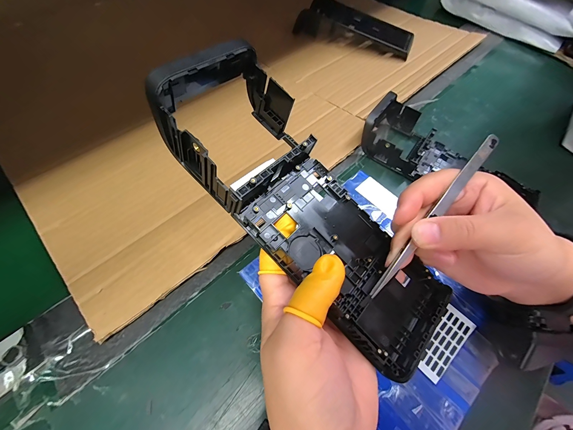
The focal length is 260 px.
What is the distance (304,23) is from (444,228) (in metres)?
0.489

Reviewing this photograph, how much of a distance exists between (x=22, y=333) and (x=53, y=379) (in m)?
0.050

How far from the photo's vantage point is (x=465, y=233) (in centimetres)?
14.4

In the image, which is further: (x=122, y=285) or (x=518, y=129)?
(x=518, y=129)

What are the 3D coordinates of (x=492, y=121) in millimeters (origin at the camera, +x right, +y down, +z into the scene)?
(311, -141, 391)

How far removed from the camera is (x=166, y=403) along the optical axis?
0.651ft

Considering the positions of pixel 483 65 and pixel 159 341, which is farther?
pixel 483 65

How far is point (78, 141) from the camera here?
13.95 inches

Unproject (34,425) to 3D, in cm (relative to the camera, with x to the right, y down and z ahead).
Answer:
(-18.1, 15.1, 18.6)

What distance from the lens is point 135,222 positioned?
0.267 metres

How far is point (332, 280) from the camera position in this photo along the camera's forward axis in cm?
13.5

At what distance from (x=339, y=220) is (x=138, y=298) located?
18.4 centimetres

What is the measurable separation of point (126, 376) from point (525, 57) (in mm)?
826

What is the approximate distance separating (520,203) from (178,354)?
26.8 centimetres

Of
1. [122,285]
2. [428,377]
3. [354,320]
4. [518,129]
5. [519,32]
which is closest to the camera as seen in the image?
[354,320]

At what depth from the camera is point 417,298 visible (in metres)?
0.177

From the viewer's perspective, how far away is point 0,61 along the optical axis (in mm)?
405

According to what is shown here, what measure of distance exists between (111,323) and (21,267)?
22.5cm

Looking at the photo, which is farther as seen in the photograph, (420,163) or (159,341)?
(420,163)

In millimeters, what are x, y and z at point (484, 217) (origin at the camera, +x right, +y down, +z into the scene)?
(115, 2, 150)

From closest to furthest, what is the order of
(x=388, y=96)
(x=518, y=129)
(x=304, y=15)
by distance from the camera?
(x=388, y=96), (x=518, y=129), (x=304, y=15)

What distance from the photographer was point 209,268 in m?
0.251

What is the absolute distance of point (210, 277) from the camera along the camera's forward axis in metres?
0.248
